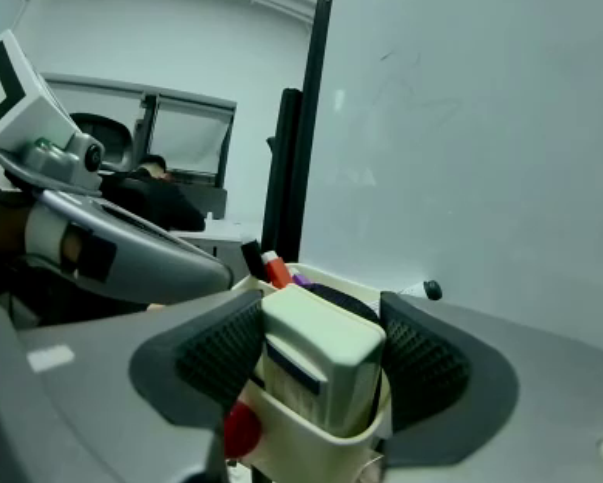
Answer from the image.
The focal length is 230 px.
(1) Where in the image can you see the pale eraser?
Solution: [320, 356]
